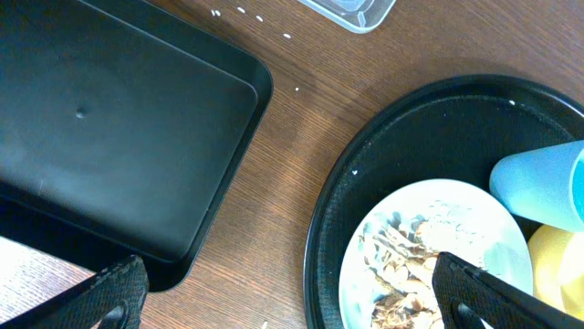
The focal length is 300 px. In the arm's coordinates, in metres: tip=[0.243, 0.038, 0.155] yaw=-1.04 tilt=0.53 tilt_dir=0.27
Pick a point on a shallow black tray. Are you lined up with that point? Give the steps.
Shallow black tray: at (134, 99)
Spot straight below the gripper: (263, 214)
Error right in the picture ≈ -0.109 m
Error up in the picture ≈ 0.097 m
Picture right, in the arm's axes = (cos(yaw), sin(yaw)) = (cos(-1.04), sin(-1.04)) = (0.506, -0.862)
Picture up, in the arm's axes = (-sin(yaw), cos(yaw)) = (0.862, 0.506)
Move = error right · picture right + error up · picture up = -0.109 · (0.506, -0.862) + 0.097 · (0.862, 0.506) = (0.028, 0.143) m
Goal = tip + move = (0.243, 0.038) + (0.028, 0.143) = (0.271, 0.181) m
Distance to move = √(0.028² + 0.143²) = 0.146 m
Lined up (within 0.02 m)? 0.146 ≥ 0.02, so no
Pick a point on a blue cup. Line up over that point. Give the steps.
Blue cup: at (536, 184)
Spot straight below the gripper: (263, 214)
Error right in the picture ≈ 0.216 m
Error up in the picture ≈ 0.028 m
Picture right, in the arm's axes = (cos(yaw), sin(yaw)) = (cos(-1.04), sin(-1.04)) = (0.506, -0.862)
Picture up, in the arm's axes = (-sin(yaw), cos(yaw)) = (0.862, 0.506)
Move = error right · picture right + error up · picture up = 0.216 · (0.506, -0.862) + 0.028 · (0.862, 0.506) = (0.133, -0.172) m
Goal = tip + move = (0.243, 0.038) + (0.133, -0.172) = (0.376, -0.134) m
Distance to move = √(0.133² + (-0.172)²) = 0.217 m
Lined up already (within 0.02 m)? 0.217 ≥ 0.02, so no
